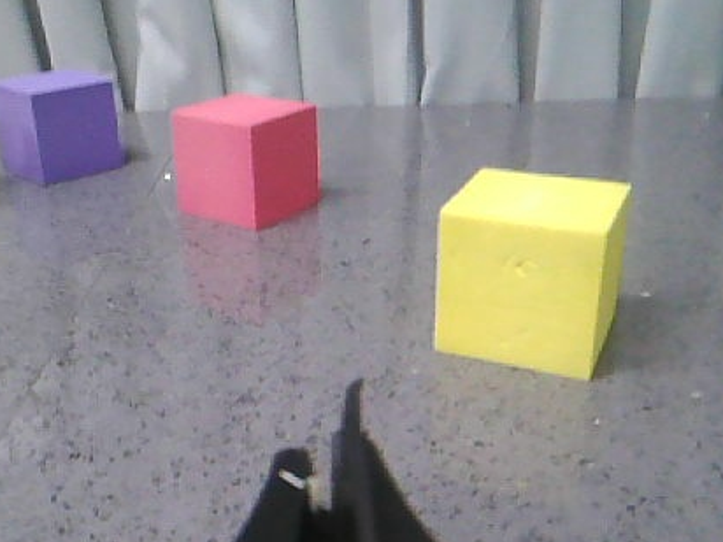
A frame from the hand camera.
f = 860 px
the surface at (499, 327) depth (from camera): 13.3 inches.
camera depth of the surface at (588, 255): 12.4 inches.
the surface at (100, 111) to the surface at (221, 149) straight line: 5.8 inches.
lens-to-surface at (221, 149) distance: 18.8 inches.
